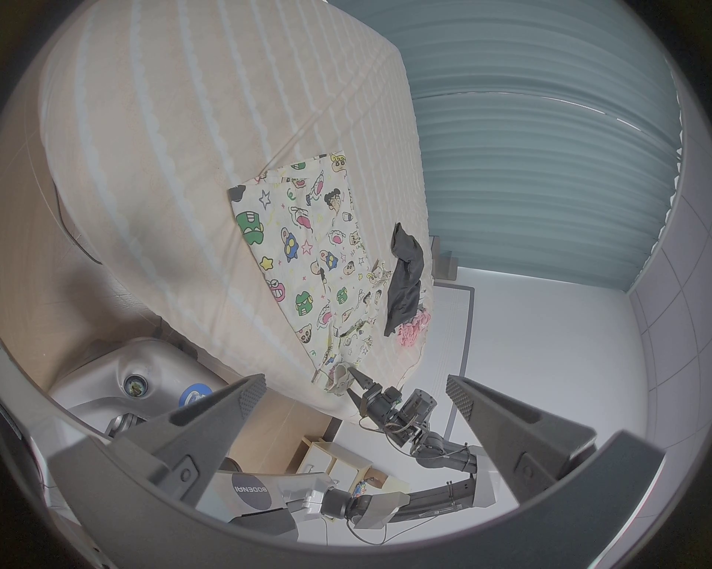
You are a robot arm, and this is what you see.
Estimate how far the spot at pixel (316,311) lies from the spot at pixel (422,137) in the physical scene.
155.1 cm

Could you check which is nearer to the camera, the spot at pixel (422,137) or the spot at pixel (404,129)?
the spot at pixel (404,129)

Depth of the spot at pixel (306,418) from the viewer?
111.5 cm

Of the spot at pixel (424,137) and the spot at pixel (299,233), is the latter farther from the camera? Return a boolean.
false

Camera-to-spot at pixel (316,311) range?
40.2 cm

